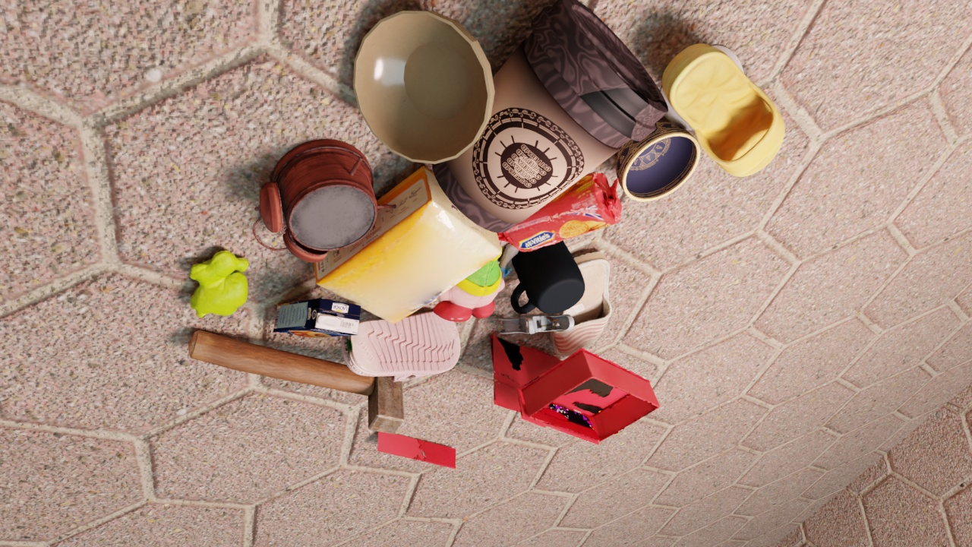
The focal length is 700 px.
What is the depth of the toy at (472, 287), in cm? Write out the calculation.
Endpoints: (434, 313), (517, 250)
Physical size ≈ 14.8 cm
Apparent size = √((517 − 434)² + (313 − 250)²) = 104 px
Distance = focal length × physical size / apparent size = 700 × 14.8 / 104 = 99.6 cm
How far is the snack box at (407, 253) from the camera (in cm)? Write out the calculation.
Endpoints: (431, 171), (320, 287)
Physical size ≈ 20.5 cm
Apparent size = √((431 − 320)² + (287 − 171)²) = 161 px
Distance = focal length × physical size / apparent size = 700 × 20.5 / 161 = 89.1 cm
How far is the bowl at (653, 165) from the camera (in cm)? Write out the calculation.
Endpoints: (622, 190), (694, 137)
Physical size ≈ 12.0 cm
Apparent size = √((694 − 622)² + (190 − 137)²) = 89 px
Distance = focal length × physical size / apparent size = 700 × 12.0 / 89 = 94.4 cm
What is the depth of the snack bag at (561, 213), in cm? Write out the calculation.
Endpoints: (498, 235), (617, 195)
Physical size ≈ 16.6 cm
Apparent size = √((617 − 498)² + (235 − 195)²) = 126 px
Distance = focal length × physical size / apparent size = 700 × 16.6 / 126 = 92.2 cm
